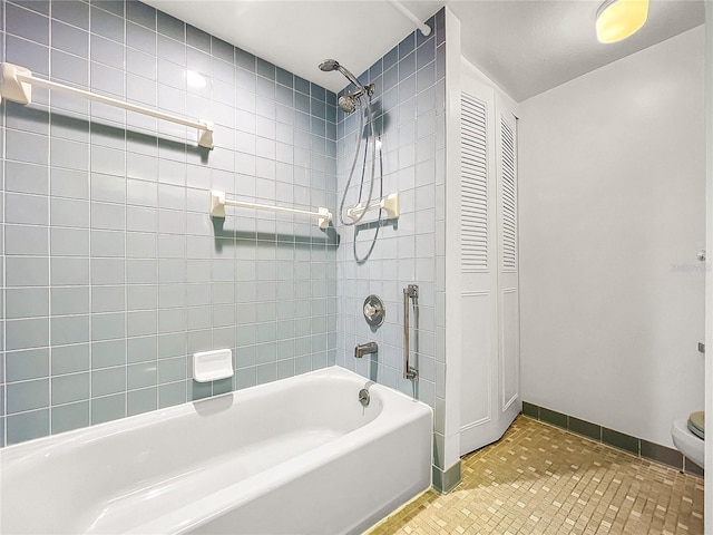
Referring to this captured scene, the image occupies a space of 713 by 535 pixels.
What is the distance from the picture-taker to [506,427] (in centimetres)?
203

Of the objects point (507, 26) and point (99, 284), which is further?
point (507, 26)

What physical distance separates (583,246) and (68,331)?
282cm

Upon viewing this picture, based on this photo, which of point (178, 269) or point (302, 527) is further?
point (178, 269)

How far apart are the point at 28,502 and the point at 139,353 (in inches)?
21.8

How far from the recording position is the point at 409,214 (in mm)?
1611

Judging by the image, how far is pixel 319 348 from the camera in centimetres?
202

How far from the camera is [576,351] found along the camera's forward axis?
2006 mm

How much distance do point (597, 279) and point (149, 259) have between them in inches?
101

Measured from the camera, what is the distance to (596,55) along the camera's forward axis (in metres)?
1.80

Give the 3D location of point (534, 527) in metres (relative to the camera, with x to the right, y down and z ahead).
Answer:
(0.73, 1.07, 1.23)

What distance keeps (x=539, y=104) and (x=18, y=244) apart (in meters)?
3.04

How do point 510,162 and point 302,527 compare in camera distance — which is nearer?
point 302,527

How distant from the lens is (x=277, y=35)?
5.23 feet

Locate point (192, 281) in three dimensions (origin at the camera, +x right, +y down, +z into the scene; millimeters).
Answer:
(-835, 71, 1521)

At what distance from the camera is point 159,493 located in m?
1.33

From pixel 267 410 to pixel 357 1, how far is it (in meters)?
2.14

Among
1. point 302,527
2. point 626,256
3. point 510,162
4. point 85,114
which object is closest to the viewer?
point 302,527

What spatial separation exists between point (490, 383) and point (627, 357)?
82cm

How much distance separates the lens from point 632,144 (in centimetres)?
178

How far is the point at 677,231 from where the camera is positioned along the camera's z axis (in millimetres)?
1623

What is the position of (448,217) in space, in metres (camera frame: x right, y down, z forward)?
(0.44, -0.24, 1.44)

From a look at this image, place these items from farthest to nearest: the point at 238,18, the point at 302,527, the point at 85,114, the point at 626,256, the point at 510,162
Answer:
1. the point at 510,162
2. the point at 626,256
3. the point at 238,18
4. the point at 85,114
5. the point at 302,527
